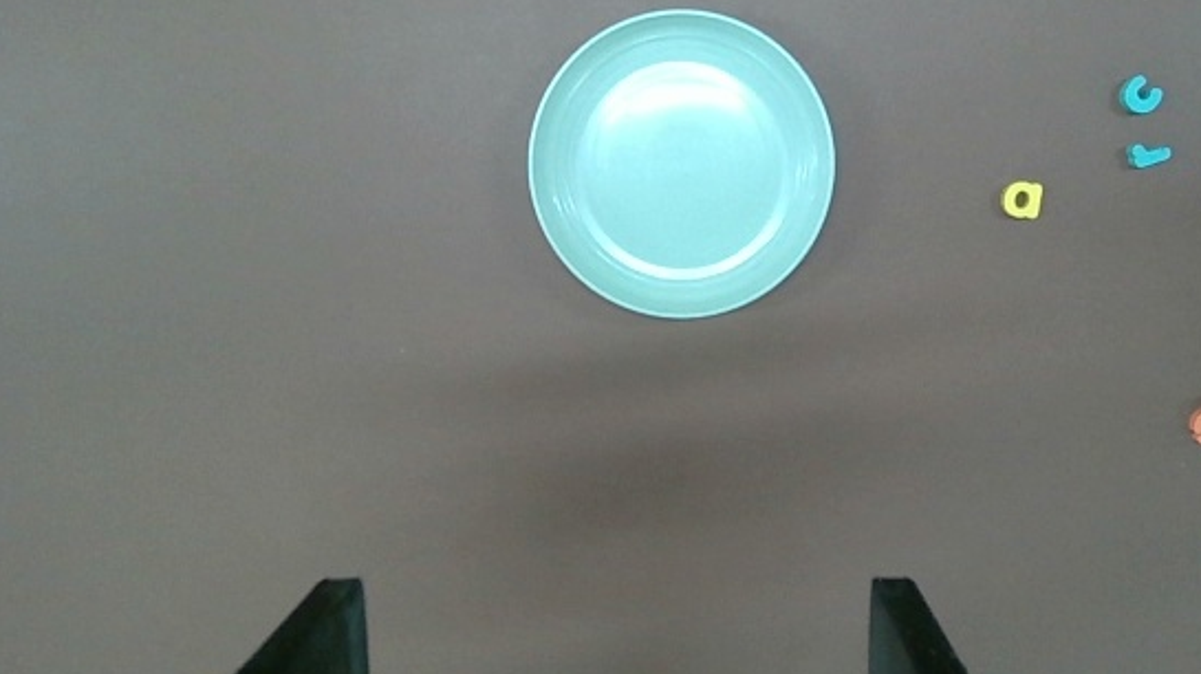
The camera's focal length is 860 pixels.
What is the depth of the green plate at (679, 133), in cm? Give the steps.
True size ≈ 19.8 cm
Opposite edges: (682, 12), (682, 318)
Size in pixels = 318 − 12 = 306 px
Distance from the camera = focal length × true size ÷ size in pixels = 860 × 19.8 ÷ 306 = 55.6 cm
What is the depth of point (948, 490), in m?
0.61
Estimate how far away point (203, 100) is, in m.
0.57
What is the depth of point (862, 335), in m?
0.59
